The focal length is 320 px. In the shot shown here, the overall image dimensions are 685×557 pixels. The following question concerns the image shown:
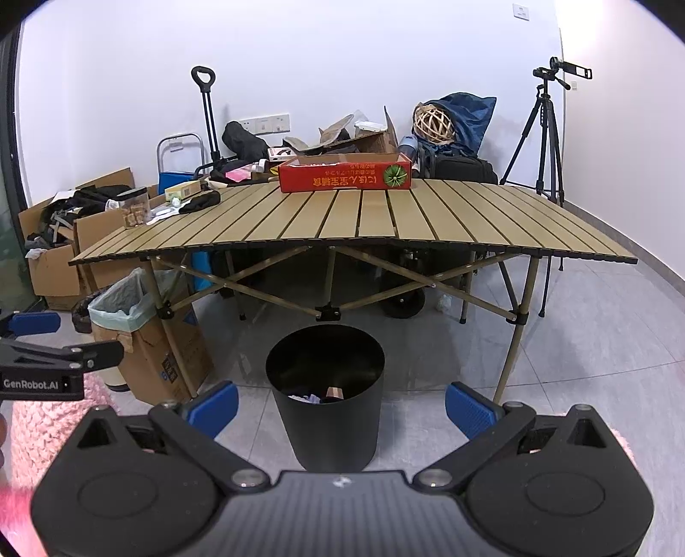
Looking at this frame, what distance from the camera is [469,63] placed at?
3.573ft

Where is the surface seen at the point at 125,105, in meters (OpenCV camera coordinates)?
(-1.257, -1.172, 1.216)

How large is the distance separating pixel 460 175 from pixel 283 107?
90.3cm

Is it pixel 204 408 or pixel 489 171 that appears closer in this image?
pixel 204 408

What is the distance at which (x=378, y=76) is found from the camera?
3.884 ft

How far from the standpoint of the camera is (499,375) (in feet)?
2.85

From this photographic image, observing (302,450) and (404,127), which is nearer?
(302,450)

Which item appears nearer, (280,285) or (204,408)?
(204,408)

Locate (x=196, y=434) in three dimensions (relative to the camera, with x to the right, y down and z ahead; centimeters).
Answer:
(-3.6, 3.1, 6.8)

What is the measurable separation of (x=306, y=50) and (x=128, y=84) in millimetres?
1051

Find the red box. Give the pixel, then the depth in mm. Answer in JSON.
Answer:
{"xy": [345, 172], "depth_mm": 734}

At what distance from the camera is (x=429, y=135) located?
117.7 centimetres

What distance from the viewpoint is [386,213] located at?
57.1cm

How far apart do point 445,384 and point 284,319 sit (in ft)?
2.06

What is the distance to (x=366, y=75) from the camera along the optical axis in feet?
3.89

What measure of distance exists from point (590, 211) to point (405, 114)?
6.496ft

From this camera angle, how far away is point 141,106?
4.058 feet

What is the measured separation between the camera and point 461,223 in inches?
20.46
